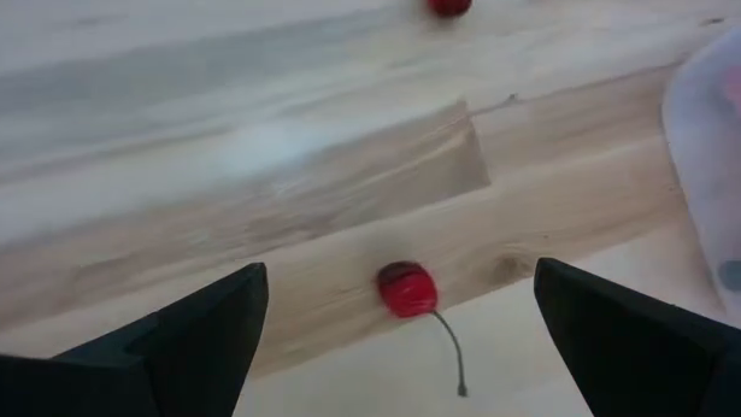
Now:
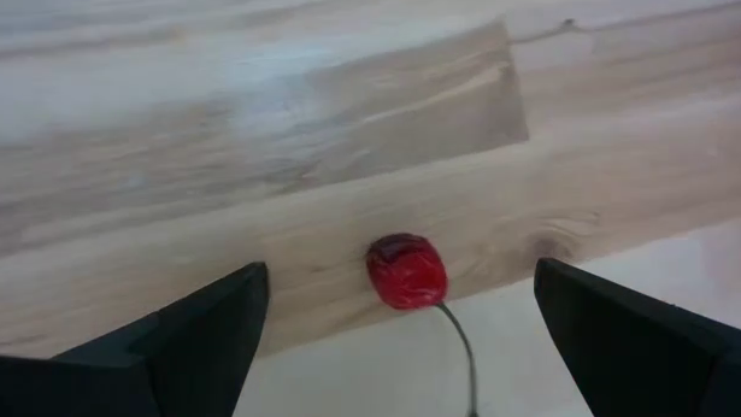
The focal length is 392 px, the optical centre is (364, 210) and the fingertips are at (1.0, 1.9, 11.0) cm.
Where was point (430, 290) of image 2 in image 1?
[425, 301]
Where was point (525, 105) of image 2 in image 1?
[486, 159]
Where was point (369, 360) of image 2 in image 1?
[383, 359]
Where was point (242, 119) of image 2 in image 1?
[280, 186]
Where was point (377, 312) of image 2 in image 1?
[386, 322]
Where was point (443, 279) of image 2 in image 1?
[435, 292]
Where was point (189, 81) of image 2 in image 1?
[241, 161]
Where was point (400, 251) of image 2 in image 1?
[401, 273]
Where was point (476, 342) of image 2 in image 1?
[462, 338]
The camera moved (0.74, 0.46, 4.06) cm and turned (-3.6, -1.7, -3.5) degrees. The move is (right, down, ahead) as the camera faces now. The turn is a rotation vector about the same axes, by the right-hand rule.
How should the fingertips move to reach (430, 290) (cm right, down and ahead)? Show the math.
Same point in image 1: (425, 301)
Lens distortion: small
Corrected for the turn = (425, 301) rotated by (3.6, 1.7, 3.5) degrees = (431, 280)
Disparity in y = 280 − 290 = -10 px
Pixels from centre = 280 − 210 = 70 px
Depth = (focal length × move down − pixels from centre × move ahead) ÷ disparity = (392 × 0.46 − 70 × 4.06) ÷ (-10) = (180.32 − 284.2) ÷ (-10) = -103.88 ÷ (-10) = 10.4 cm
Right of the camera = (x − centre x) × depth ÷ focal length = (430 − 364) × 10.4 ÷ 392 = 1.8 cm
Down from the camera = (y − centre y) × depth ÷ focal length = (290 − 210) × 10.4 ÷ 392 = 2.1 cm
From the fingertips = (right, down, depth) − fingertips = (1.8, 2.1, 10.4) − (1.0, 1.9, 11.0) = (0.8, 0.2, -0.6) cm
Between the fingers? yes
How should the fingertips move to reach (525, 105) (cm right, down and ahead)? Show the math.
Same point in image 1: (486, 159)
Lens distortion: small
Corrected for the turn = (486, 159) rotated by (3.6, 1.7, 3.5) degrees = (504, 141)
Disparity in y = 141 − 105 = 36 px
Pixels from centre = 141 − 210 = -69 px
Depth = (focal length × move down − pixels from centre × move ahead) ÷ disparity = (392 × 0.46 − (-69) × 4.06) ÷ 36 = (180.32 − (-280.14)) ÷ 36 = 460.46 ÷ 36 = 12.8 cm
Right of the camera = (x − centre x) × depth ÷ focal length = (525 − 364) × 12.8 ÷ 392 = 5.3 cm
Down from the camera = (y − centre y) × depth ÷ focal length = (105 − 210) × 12.8 ÷ 392 = -3.4 cm
From the fingertips = (right, down, depth) − fingertips = (5.3, -3.4, 12.8) − (1.0, 1.9, 11.0) = (4.3, -5.3, 1.8) cm
Between the fingers? no
